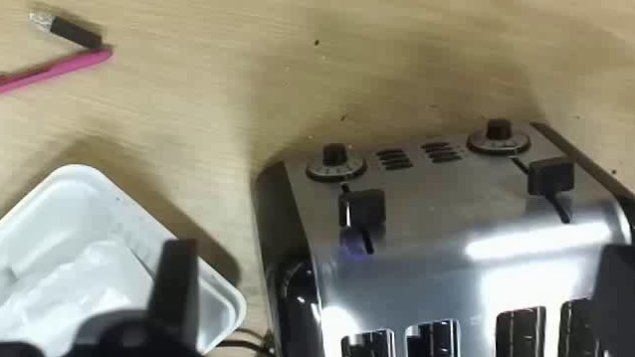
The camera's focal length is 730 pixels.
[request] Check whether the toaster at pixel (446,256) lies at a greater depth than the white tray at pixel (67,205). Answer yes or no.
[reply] No
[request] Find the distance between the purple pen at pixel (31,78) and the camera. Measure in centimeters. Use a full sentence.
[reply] From where the picture was taken, the purple pen at pixel (31,78) is about 58.5 cm away.
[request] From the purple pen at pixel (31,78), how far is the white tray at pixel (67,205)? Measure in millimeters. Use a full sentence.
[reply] The segment joining the purple pen at pixel (31,78) and the white tray at pixel (67,205) has a length of 114 mm.
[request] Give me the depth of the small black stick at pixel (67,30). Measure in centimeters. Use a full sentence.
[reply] Measured from the camera, the small black stick at pixel (67,30) is 57.4 cm away.
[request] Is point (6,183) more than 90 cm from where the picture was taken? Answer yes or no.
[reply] No
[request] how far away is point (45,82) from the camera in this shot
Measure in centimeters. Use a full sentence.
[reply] The z-distance from the camera to point (45,82) is 59.6 cm.
